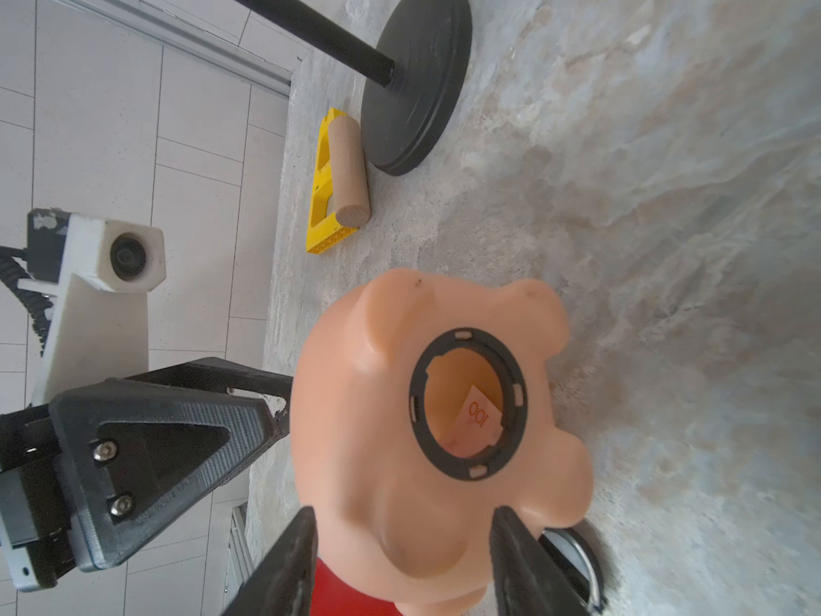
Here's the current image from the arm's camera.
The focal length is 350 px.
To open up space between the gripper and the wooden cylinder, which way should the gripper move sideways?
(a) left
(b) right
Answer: (b)
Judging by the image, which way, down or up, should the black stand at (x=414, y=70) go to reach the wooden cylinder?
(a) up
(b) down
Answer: (b)
